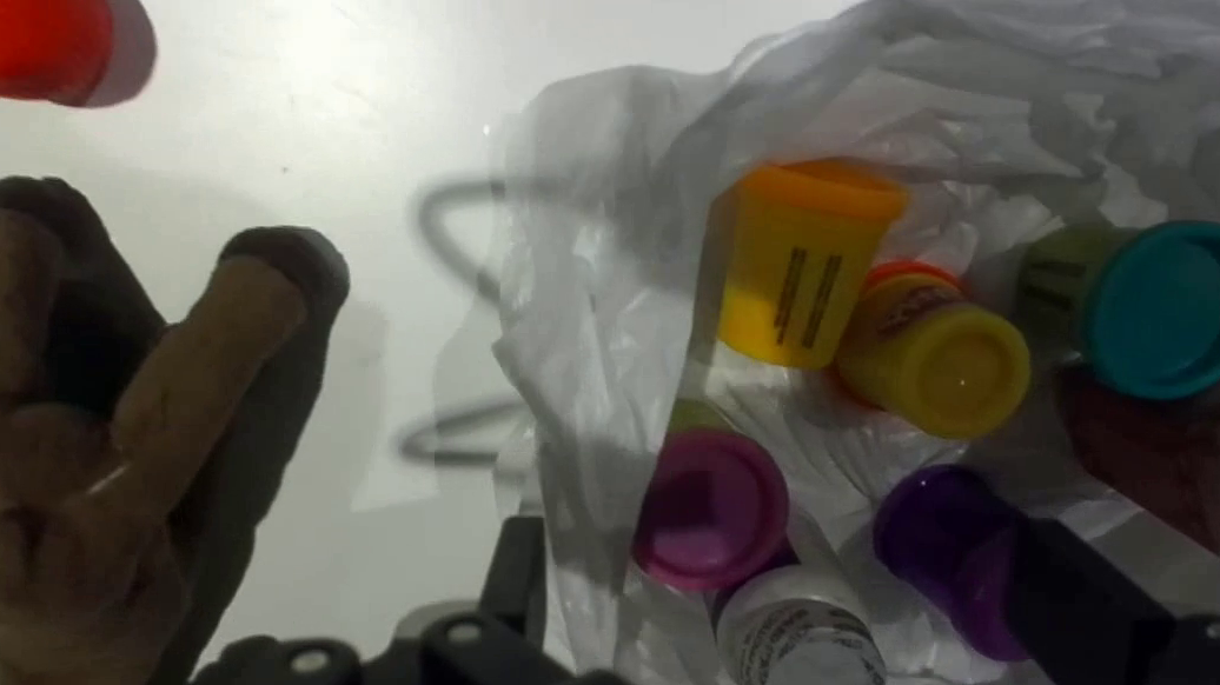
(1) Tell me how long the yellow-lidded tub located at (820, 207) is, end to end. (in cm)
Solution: I make the yellow-lidded tub located at (820, 207) about 6.0 centimetres.
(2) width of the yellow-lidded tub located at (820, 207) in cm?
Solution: My estimate is 4.0 centimetres.
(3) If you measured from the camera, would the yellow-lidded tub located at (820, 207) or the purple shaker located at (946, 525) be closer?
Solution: That's the yellow-lidded tub.
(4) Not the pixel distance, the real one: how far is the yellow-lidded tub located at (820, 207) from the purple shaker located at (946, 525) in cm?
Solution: Straight line: 12.0 centimetres.
